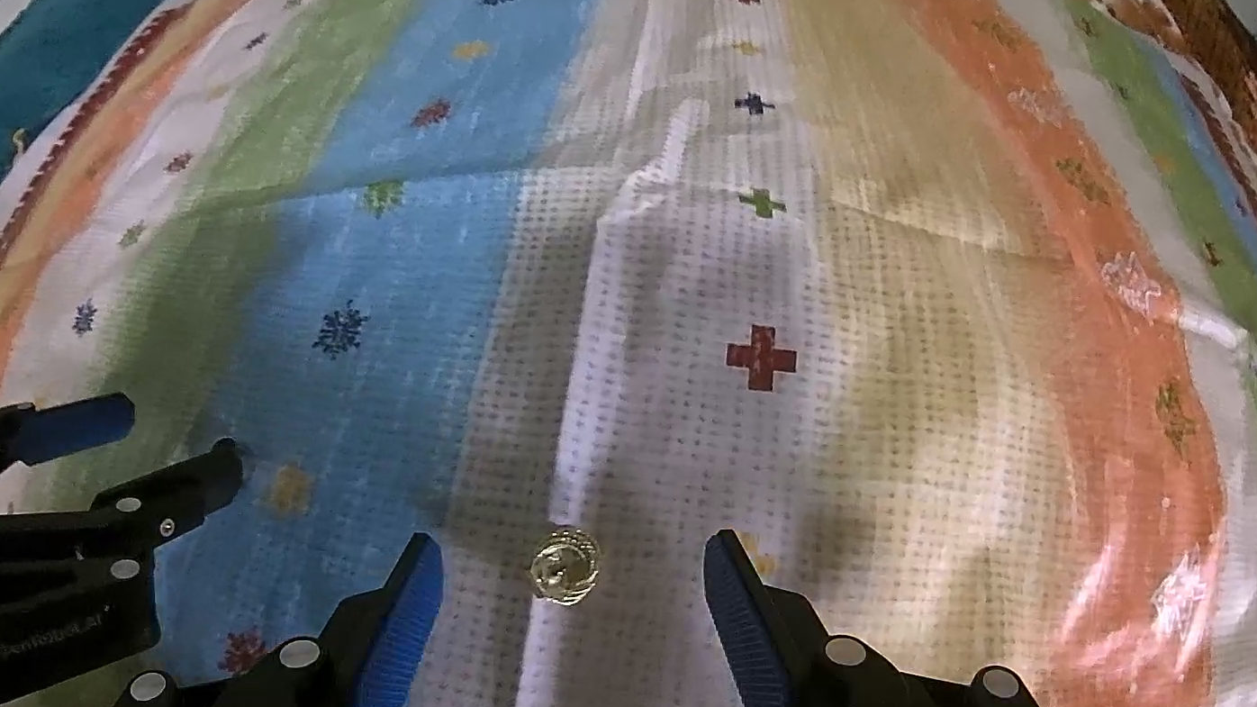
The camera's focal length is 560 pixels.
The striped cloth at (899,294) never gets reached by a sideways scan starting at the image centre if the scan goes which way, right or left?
left
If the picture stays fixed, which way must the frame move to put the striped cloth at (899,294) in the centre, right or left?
right
